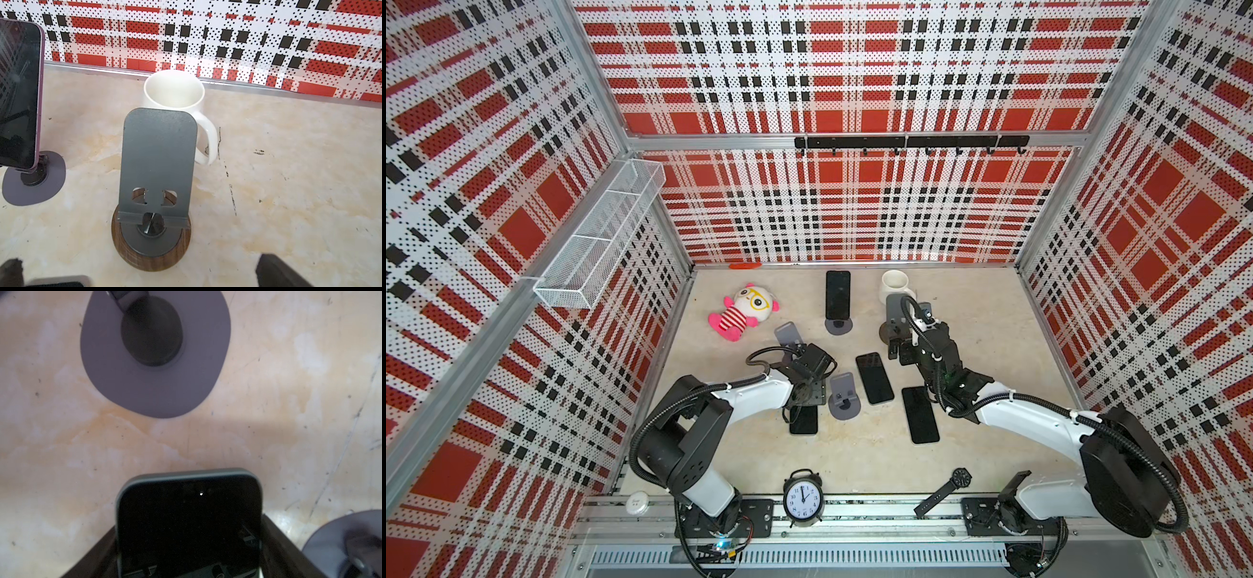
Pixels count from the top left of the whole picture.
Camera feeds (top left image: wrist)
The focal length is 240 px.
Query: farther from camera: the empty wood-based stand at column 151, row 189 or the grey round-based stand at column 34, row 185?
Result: grey round-based stand
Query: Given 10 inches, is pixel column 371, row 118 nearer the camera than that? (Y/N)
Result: N
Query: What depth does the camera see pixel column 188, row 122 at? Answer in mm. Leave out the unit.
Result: 223
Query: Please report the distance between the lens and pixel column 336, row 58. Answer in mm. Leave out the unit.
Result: 508
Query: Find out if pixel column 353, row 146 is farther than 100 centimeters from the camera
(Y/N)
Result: N
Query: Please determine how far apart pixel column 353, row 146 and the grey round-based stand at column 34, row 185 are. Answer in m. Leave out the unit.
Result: 0.476
